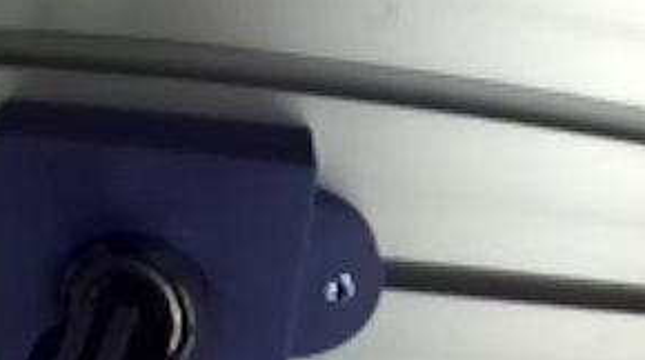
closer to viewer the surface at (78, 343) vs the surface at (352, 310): the surface at (78, 343)
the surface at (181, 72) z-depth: 20.0 cm
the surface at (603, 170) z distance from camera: 21.2 cm
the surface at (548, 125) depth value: 20.9 cm
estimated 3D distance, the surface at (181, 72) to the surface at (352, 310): 7.2 cm
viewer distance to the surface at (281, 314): 19.5 cm
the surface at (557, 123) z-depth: 21.0 cm
